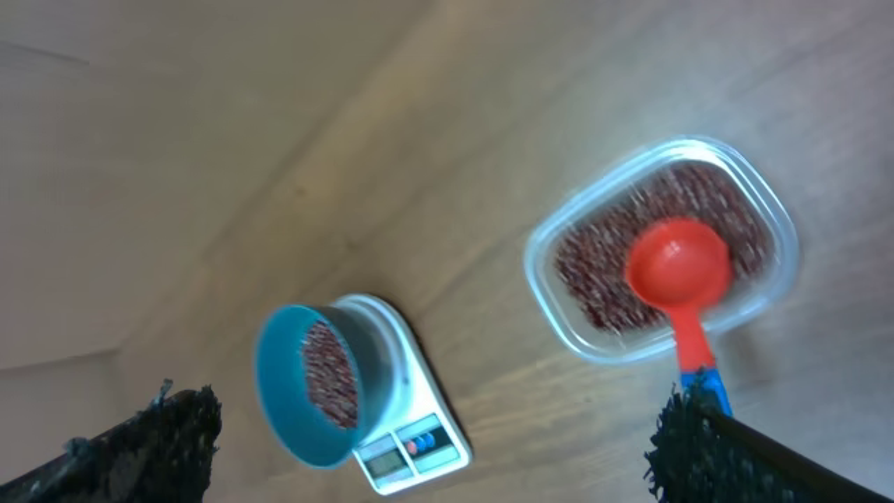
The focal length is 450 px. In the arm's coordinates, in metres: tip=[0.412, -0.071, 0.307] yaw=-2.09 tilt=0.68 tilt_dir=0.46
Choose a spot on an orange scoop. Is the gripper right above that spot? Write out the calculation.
Orange scoop: pixel (678, 271)
Spot straight below the gripper: (655, 278)
Offset right in the image ≈ 0.014 m
Offset up in the image ≈ 0.007 m
Image right, in the arm's axes = (cos(yaw), sin(yaw)) = (cos(-2.09), sin(-2.09)) = (-0.496, -0.868)
Image up, in the arm's axes = (-sin(yaw), cos(yaw)) = (0.868, -0.496)
Move = offset right × image right + offset up × image up = 0.014 × (-0.496, -0.868) + 0.007 × (0.868, -0.496) = (-0.001, -0.016) m
Target = tip + move = (0.412, -0.071) + (-0.001, -0.016) = (0.411, -0.087) m
Distance to move = √((-0.001)² + (-0.016)²) = 0.016 m
Lined up (within 0.02 m)? 0.016 < 0.02, so yes
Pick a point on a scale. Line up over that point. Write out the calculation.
Scale: pixel (414, 449)
Spot straight below the gripper: (655, 278)
Offset right in the image ≈ -0.239 m
Offset up in the image ≈ -0.209 m
Image right, in the arm's axes = (cos(yaw), sin(yaw)) = (cos(-2.09), sin(-2.09)) = (-0.496, -0.868)
Image up, in the arm's axes = (-sin(yaw), cos(yaw)) = (0.868, -0.496)
Move = offset right × image right + offset up × image up = -0.239 × (-0.496, -0.868) + (-0.209) × (0.868, -0.496) = (-0.063, 0.311) m
Target = tip + move = (0.412, -0.071) + (-0.063, 0.311) = (0.349, 0.240) m
Distance to move = √((-0.063)² + 0.311²) = 0.317 m
Already lined up (within 0.02 m)? 0.317 ≥ 0.02, so no
